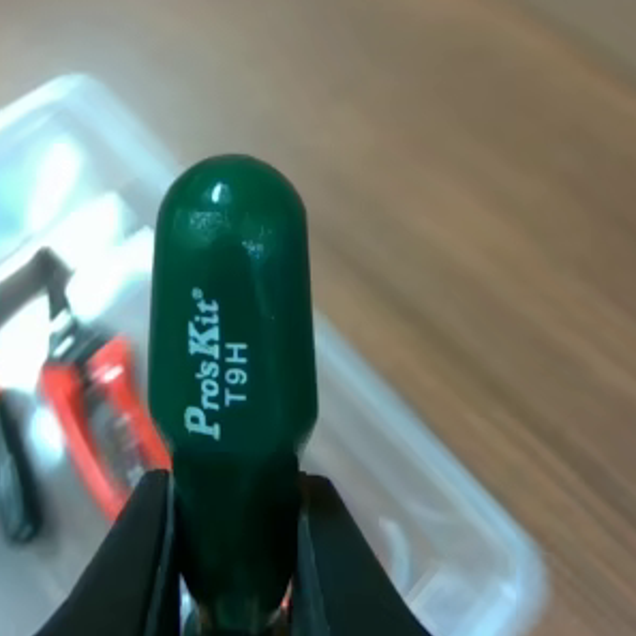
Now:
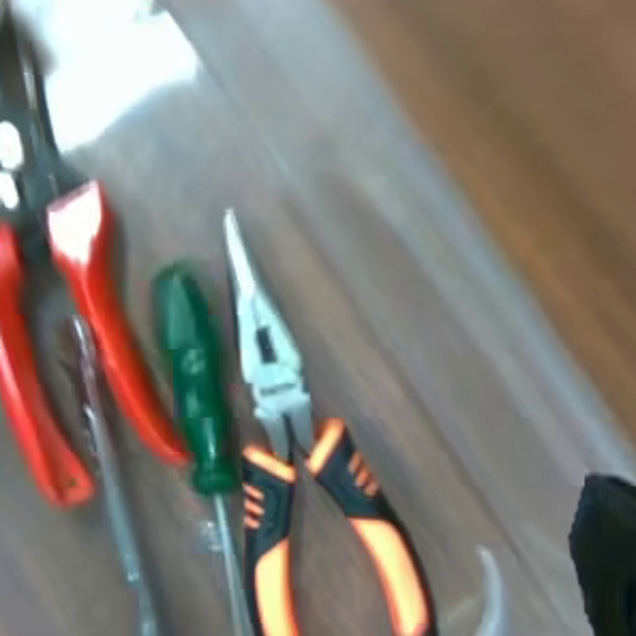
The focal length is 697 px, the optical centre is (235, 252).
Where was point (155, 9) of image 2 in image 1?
[130, 231]
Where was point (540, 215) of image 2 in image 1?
[383, 312]
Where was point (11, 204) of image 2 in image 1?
[72, 353]
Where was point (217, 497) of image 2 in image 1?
hidden
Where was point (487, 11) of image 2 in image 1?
[331, 202]
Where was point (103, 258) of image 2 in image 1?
[127, 377]
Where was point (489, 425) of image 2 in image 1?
[377, 443]
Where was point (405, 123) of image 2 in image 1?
hidden
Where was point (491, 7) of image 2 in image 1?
[333, 199]
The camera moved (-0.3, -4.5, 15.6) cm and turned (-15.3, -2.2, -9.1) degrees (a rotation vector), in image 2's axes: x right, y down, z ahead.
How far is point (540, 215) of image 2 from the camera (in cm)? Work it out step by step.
Same point in image 1: (383, 312)
Lens distortion: small
Corrected for the turn = (383, 312) rotated by (15.3, 2.2, 9.1) degrees = (416, 150)
Disparity in x = 416 - 540 = -124 px
Pixels from centre = 416 - 235 = 181 px
Depth = (focal length · move right - pixels from centre · move ahead) / disparity = (697 · (-0.3) - 181 · 15.6) / (-124) = (-209.1 - 2823.6) / (-124) = -3032.7 / (-124) = 24.5 cm
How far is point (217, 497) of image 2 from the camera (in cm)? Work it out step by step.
Same point in image 1: hidden, so can't triangulate
Estimated depth ≈ 22.4 cm
